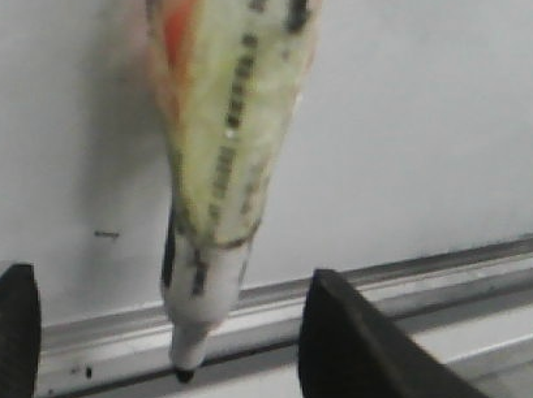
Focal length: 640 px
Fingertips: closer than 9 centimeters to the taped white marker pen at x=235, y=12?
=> Yes.
